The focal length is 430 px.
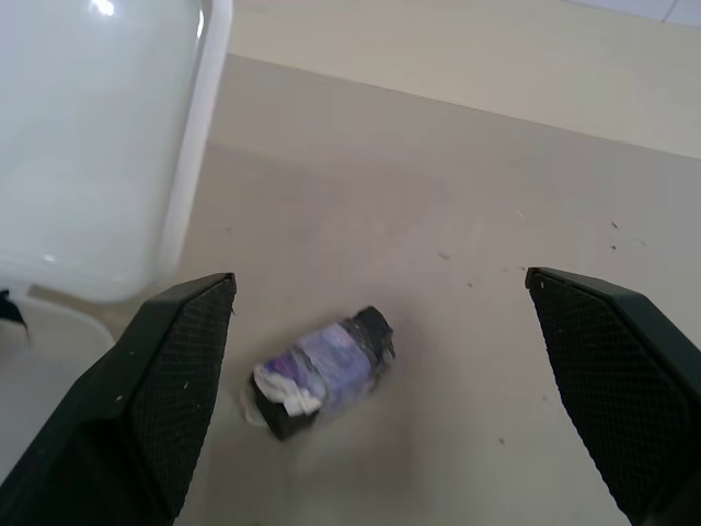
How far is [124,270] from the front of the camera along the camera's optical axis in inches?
3.88

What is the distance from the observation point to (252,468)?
98 mm

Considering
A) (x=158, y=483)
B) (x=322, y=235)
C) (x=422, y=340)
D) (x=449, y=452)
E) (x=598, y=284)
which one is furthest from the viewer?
(x=322, y=235)

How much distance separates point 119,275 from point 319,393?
5.3 centimetres

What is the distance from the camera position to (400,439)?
10.9 cm

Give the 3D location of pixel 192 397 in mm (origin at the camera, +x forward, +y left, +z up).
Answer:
(75, 27, -23)

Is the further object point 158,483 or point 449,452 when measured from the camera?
point 449,452

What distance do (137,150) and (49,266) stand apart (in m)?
0.035

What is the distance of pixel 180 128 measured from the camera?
9.5cm

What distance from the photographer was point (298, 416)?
9.6cm

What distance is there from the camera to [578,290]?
8.2cm

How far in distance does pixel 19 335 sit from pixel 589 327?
12.9 centimetres

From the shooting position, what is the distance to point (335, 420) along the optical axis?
0.359 ft

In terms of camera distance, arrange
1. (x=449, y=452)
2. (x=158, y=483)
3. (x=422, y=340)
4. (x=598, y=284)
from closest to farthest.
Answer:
(x=158, y=483) → (x=598, y=284) → (x=449, y=452) → (x=422, y=340)

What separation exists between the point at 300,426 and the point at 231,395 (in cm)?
2.1

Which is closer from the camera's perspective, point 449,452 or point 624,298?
point 624,298

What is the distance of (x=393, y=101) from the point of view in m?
0.262

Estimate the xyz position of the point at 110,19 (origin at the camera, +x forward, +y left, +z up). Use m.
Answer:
(0.095, 0.053, 0.055)

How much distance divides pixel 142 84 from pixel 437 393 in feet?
0.349

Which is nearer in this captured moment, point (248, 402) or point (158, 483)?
point (158, 483)

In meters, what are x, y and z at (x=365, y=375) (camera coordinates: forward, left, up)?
(0.107, -0.005, -0.028)

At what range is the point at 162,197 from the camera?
97 millimetres

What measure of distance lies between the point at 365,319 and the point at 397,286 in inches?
1.30
